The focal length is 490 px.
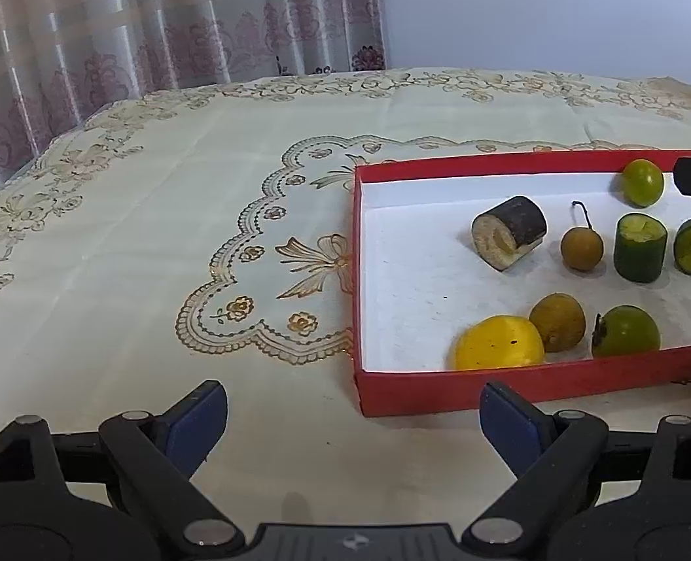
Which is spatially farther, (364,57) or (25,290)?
(364,57)

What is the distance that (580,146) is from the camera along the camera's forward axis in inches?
16.12

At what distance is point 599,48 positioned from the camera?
1025 mm

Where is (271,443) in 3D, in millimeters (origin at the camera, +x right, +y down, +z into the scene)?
(-35, 76, 219)

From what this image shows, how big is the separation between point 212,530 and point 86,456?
42 mm

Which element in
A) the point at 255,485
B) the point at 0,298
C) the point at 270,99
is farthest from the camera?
the point at 270,99

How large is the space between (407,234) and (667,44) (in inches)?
44.13

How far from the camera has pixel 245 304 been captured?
0.980 feet

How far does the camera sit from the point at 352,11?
1.241 m

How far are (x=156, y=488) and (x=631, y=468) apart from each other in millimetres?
91

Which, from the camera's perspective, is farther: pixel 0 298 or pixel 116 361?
pixel 0 298

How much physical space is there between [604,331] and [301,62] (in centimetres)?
117.6

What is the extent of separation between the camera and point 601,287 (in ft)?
0.880

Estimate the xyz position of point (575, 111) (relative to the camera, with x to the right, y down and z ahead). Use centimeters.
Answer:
(25.4, -18.7, 47.8)

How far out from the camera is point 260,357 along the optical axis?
263 mm

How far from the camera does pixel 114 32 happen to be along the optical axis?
0.753 meters

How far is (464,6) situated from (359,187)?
1.067 metres

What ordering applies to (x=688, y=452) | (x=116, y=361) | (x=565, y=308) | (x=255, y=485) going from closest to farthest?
(x=688, y=452), (x=255, y=485), (x=565, y=308), (x=116, y=361)

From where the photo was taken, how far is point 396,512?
18.5 centimetres

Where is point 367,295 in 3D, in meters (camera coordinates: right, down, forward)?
(0.013, 0.009, 0.289)

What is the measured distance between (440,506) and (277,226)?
0.239m

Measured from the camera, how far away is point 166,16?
2.816ft
